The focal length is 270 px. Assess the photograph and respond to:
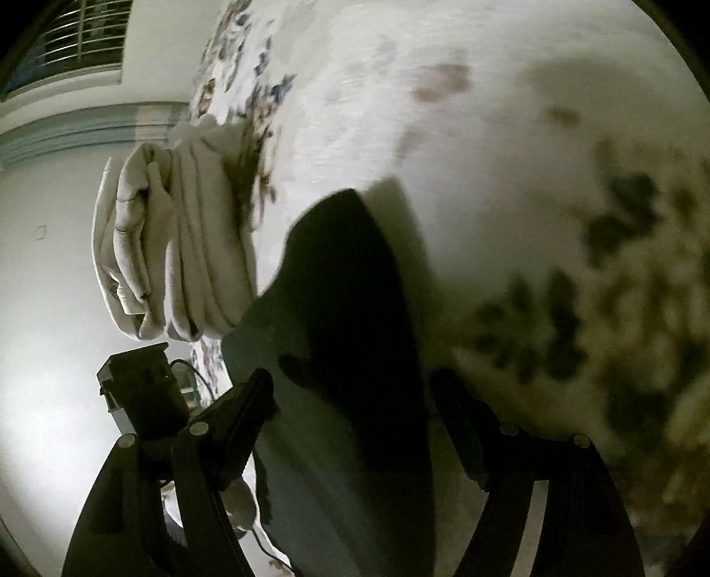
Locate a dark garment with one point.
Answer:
(346, 311)

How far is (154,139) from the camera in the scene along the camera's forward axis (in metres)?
1.26
